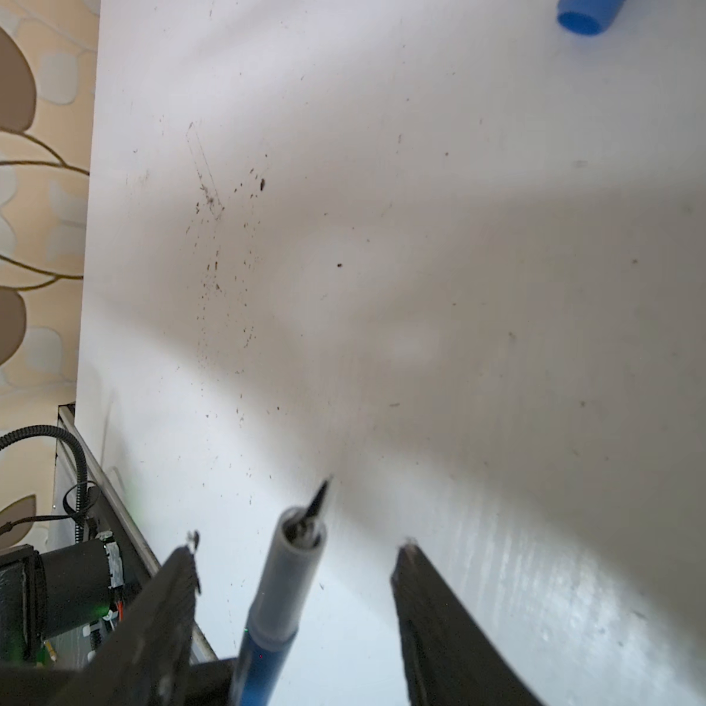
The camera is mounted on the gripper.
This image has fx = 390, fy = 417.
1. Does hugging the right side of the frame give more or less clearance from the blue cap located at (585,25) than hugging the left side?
less
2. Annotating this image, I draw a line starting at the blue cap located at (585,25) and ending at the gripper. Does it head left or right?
left
